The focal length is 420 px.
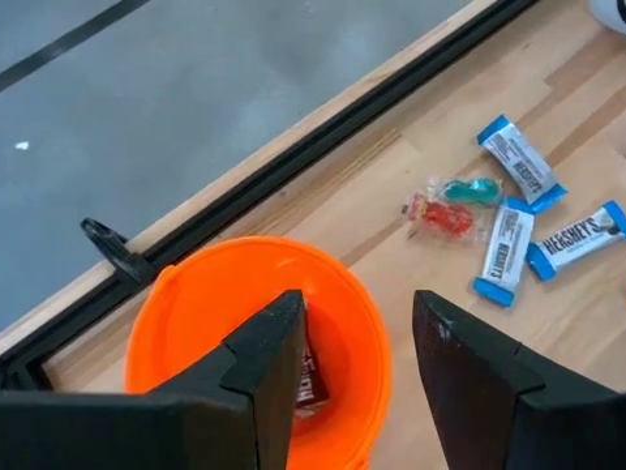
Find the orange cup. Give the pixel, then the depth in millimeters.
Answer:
(187, 313), 272 millimeters

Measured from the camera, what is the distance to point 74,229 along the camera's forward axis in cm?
134.4

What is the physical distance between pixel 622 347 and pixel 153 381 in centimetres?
35.1

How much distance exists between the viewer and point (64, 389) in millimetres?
347

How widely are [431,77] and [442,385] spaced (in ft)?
1.262

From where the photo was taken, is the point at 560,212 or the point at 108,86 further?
the point at 108,86

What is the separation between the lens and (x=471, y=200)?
0.368 m

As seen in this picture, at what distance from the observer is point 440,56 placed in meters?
0.403

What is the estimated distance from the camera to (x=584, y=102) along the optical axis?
395 millimetres

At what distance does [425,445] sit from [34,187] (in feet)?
4.949

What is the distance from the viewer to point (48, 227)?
135.4cm

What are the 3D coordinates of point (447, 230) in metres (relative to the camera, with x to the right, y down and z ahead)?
(0.117, -0.004, 0.362)

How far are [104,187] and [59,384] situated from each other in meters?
1.164

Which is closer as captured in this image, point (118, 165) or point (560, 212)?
point (560, 212)

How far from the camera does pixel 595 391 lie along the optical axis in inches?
2.35

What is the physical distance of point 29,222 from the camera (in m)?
1.364

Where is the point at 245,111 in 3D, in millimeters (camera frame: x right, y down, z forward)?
(-225, -413, 1425)

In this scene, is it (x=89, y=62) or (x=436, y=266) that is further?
(x=89, y=62)
